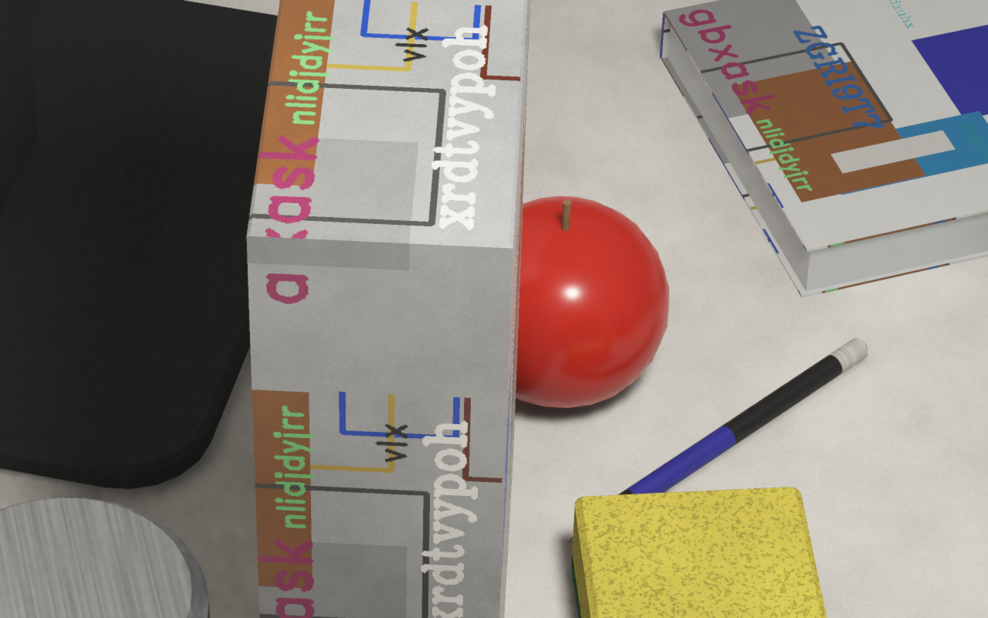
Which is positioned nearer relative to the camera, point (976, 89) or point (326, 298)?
point (326, 298)

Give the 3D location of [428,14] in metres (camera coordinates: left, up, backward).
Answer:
(0.016, 0.071, -0.854)

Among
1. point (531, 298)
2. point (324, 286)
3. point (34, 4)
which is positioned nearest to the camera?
point (324, 286)

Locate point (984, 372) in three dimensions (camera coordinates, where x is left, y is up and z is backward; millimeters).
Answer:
(-152, -20, -1088)

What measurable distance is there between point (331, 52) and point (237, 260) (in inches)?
10.52

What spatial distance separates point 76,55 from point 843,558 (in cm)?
32.2

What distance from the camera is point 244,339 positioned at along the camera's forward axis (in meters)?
1.08

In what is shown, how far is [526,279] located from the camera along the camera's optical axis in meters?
1.03

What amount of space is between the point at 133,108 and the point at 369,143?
34.9 centimetres

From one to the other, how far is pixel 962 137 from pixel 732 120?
0.07 meters

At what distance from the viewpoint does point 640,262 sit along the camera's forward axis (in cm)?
104.4

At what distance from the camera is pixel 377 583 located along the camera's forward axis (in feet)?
2.86

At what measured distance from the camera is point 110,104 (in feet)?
3.79

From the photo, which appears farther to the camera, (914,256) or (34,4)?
(34,4)

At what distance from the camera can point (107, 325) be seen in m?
1.08

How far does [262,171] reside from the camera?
0.81 meters

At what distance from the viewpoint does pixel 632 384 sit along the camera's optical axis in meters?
1.08
